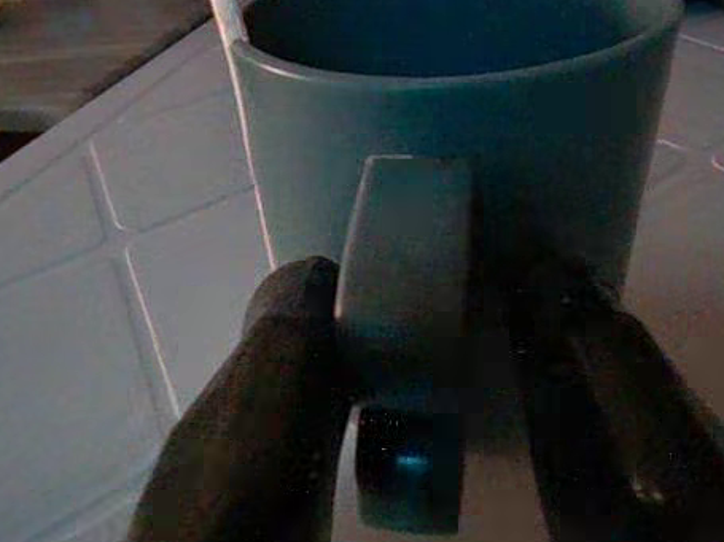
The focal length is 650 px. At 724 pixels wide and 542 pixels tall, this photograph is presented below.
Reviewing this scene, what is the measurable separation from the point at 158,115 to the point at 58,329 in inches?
7.15

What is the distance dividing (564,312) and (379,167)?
3.2 cm

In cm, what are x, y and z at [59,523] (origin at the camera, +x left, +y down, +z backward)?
(6.8, 5.7, -14.9)

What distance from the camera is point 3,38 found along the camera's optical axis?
51.2 cm

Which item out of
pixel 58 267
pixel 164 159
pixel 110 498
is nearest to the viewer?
pixel 110 498

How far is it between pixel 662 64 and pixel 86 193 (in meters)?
0.251

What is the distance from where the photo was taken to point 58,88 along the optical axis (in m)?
0.414

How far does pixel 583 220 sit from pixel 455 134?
27 millimetres

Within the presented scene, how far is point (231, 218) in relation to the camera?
255mm

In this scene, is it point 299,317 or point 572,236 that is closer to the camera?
point 299,317

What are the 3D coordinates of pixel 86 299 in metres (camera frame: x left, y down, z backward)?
(0.093, 0.009, -0.220)

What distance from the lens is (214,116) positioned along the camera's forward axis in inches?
13.65

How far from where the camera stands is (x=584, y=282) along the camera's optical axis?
0.088 meters

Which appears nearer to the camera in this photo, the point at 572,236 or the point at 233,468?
the point at 233,468

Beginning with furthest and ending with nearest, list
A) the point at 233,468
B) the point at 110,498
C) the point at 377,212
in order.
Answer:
1. the point at 110,498
2. the point at 377,212
3. the point at 233,468

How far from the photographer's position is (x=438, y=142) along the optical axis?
0.090 meters

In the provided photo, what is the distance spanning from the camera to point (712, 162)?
25.7 centimetres

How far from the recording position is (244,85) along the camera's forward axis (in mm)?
108

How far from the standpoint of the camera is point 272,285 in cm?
9.1

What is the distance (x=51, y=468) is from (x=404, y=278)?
128 mm

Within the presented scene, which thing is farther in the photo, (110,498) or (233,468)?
(110,498)

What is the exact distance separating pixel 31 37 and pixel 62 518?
474 mm

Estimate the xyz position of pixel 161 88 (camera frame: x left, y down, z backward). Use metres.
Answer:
(0.121, -0.111, -0.389)
